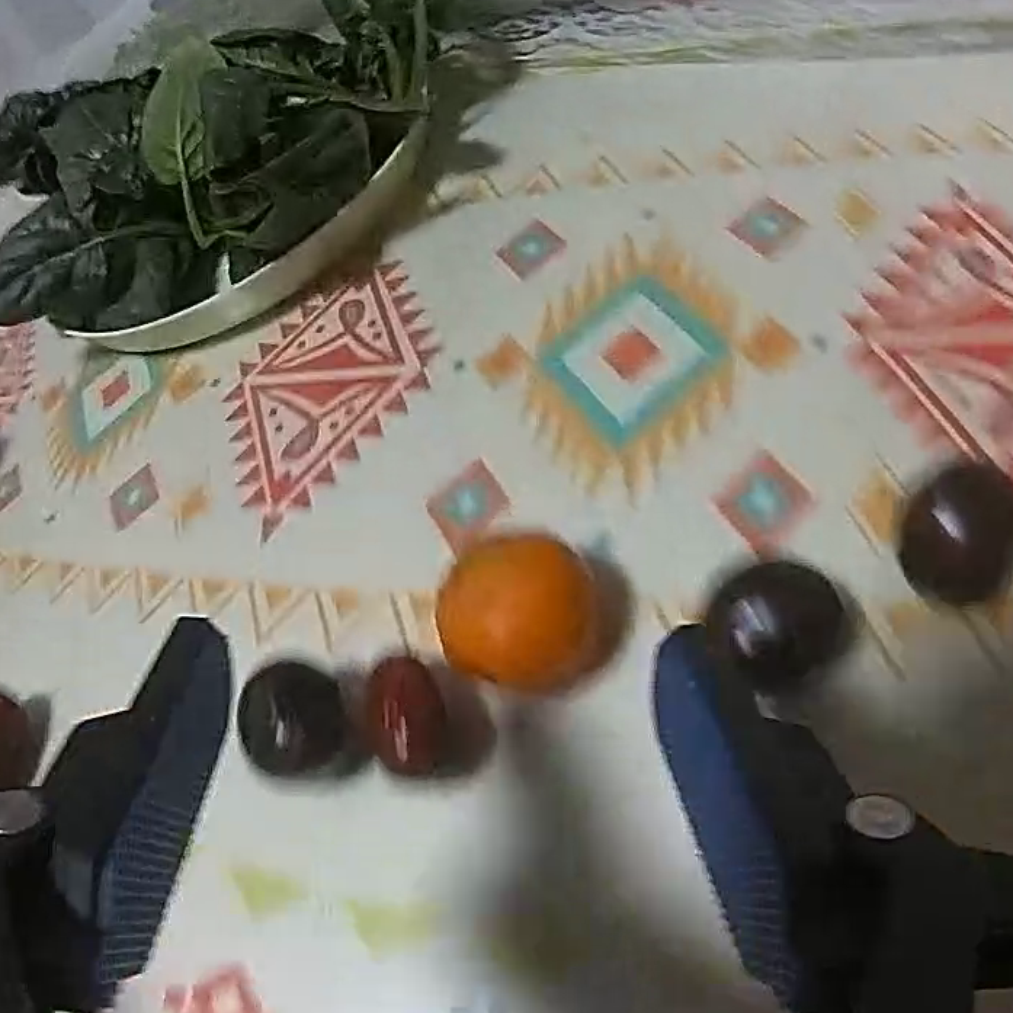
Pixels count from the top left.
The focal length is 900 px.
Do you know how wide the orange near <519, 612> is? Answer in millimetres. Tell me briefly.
The orange near <519, 612> is roughly 31 millimetres across.
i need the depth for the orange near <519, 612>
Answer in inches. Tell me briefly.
From the lens, the orange near <519, 612> is about 6.2 inches away.
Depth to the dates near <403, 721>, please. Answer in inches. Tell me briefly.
Looking through the camera, the dates near <403, 721> is about 6.6 inches away.
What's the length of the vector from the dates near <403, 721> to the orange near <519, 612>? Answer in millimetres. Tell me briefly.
The orange near <519, 612> lies at a distance from the dates near <403, 721> of about 33 millimetres.
